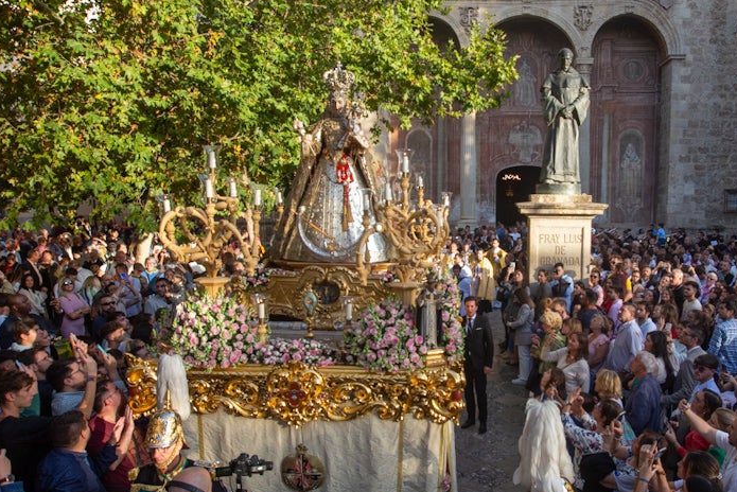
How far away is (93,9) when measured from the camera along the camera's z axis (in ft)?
44.3

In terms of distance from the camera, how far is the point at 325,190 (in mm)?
7221

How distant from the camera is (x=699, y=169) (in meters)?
25.8

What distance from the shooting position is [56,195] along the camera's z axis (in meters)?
12.9

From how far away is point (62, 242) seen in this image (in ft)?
58.5

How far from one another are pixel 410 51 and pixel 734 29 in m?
16.6

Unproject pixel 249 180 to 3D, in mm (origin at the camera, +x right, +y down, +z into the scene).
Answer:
(-2108, -1185, 13129)

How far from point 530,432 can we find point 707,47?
88.1 ft

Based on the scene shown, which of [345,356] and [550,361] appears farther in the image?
[550,361]

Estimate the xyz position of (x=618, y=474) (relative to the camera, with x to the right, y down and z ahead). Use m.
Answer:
(1.82, 1.66, 4.72)

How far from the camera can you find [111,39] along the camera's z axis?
11986 millimetres

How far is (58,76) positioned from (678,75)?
22600 mm

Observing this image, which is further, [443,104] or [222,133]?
[443,104]

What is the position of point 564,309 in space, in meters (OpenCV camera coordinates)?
(2.78, 0.89, 9.39)

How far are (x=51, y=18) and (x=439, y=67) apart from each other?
7.67 metres

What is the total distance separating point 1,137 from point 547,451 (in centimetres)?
1155

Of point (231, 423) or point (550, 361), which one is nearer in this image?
point (231, 423)

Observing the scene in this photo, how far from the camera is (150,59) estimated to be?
12031 millimetres

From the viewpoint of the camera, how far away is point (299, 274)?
22.6 ft

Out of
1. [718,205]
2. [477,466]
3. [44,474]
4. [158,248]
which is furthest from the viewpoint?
[718,205]

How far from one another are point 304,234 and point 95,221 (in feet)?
31.1

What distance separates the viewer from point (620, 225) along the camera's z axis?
27804mm

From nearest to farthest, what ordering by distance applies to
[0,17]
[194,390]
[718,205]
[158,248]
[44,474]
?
[44,474]
[194,390]
[0,17]
[158,248]
[718,205]
